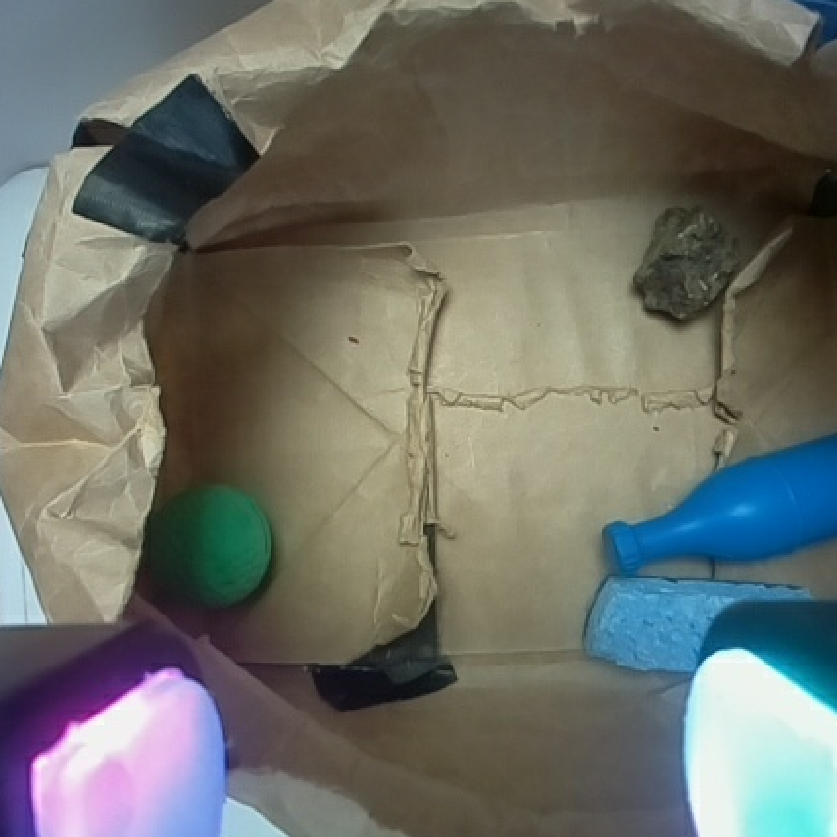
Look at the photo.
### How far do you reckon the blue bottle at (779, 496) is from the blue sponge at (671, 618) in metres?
0.051

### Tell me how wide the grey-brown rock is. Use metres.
0.030

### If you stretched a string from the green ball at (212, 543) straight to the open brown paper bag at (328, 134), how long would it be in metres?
0.134

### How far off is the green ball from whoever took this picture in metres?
0.201

